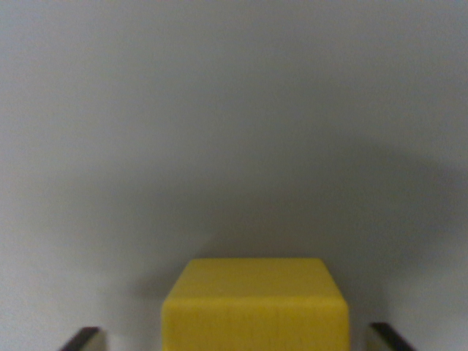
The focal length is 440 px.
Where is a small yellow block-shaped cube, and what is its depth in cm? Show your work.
Location: (227, 303)
Opposite edges: (164, 304), (346, 304)
Size in pixels = 346 - 164 = 182 px
Actual size ≈ 4.2 cm
Depth = focal length · actual size / size in pixels = 440 · 4.2 / 182 = 10.2 cm
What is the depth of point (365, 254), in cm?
14.6
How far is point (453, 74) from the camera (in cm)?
14.1
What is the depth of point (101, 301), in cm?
15.1
